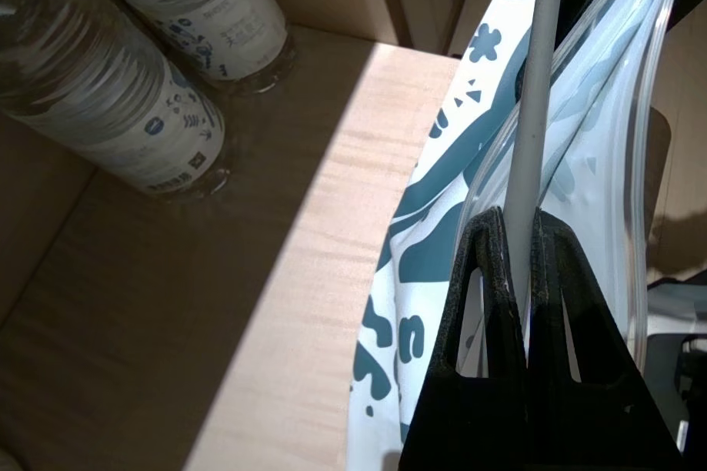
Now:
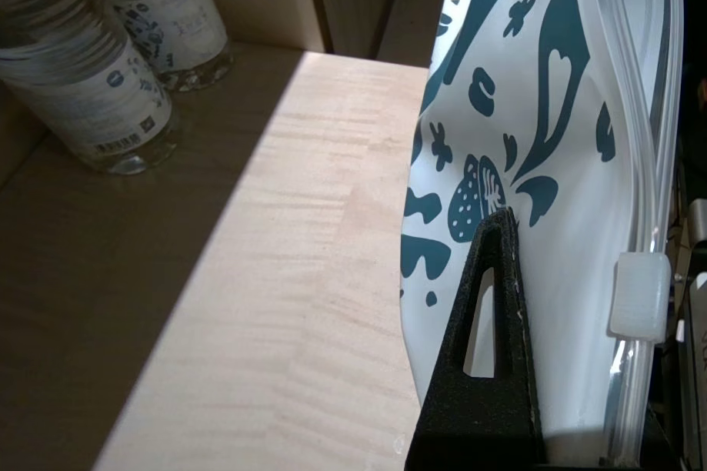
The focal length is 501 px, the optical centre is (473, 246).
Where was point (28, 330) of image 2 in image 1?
[98, 378]
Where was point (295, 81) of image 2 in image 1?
[362, 85]
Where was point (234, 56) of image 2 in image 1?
[296, 50]
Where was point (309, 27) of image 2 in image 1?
[379, 16]
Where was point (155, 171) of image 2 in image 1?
[213, 200]
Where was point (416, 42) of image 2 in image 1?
out of view
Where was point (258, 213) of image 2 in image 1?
[315, 264]
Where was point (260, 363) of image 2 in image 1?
[309, 449]
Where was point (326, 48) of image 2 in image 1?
[399, 39]
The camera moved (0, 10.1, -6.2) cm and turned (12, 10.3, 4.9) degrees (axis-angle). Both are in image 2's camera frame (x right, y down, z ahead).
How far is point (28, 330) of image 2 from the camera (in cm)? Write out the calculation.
Match in image 1: (98, 378)
Lens distortion: small
With the camera's turn undone = (98, 378) rotated by (-12, -10.3, -4.9) degrees = (-96, 584)
Shift in y = 584 - 330 = 254 px
Pixels from centre = 584 - 246 = 338 px
Depth = (focal length · move down - pixels from centre · move ahead) / shift = (501 · 10.1 - 338 · (-6.2)) / 254 = (5060.1 - (-2095.6)) / 254 = 7155.7 / 254 = 28.2 cm
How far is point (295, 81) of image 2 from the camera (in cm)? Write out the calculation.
Match in image 1: (362, 85)
Lens distortion: small
With the camera's turn undone = (362, 85) rotated by (-12, -10.3, -4.9) degrees = (260, 203)
Shift in y = 203 - 81 = 122 px
Pixels from centre = 203 - 246 = -43 px
Depth = (focal length · move down - pixels from centre · move ahead) / shift = (501 · 10.1 - (-43) · (-6.2)) / 122 = (5060.1 - 266.6) / 122 = 4793.5 / 122 = 39.3 cm
